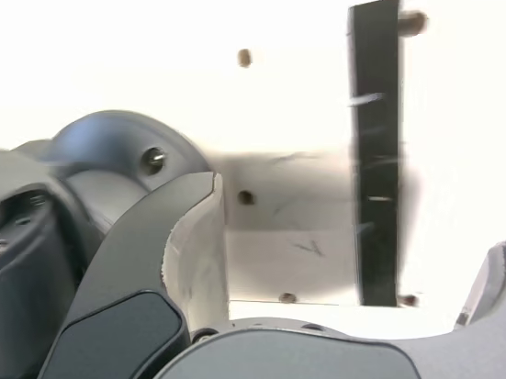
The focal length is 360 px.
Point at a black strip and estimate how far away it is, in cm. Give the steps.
Position in the image: (375, 154)
Edge pixels: (355, 151), (399, 151)
Apparent span = 399 − 355 = 44 px
Physical span ≈ 1.8 cm
Depth = focal length × physical span ÷ apparent span = 360 × 1.8 ÷ 44 = 14.7 cm
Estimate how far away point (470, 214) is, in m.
0.162
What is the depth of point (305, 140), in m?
0.164
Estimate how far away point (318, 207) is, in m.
0.180
